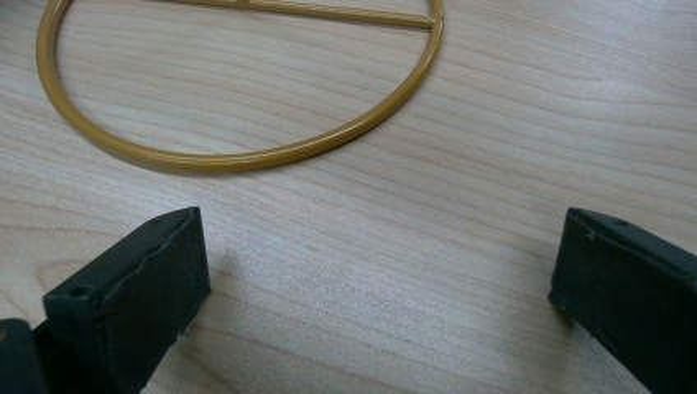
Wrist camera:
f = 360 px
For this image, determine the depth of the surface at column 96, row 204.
Maybe 141 millimeters.

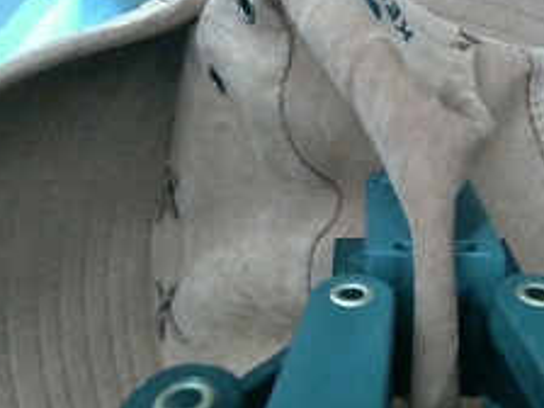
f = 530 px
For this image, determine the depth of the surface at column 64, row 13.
Maybe 1954 millimeters.

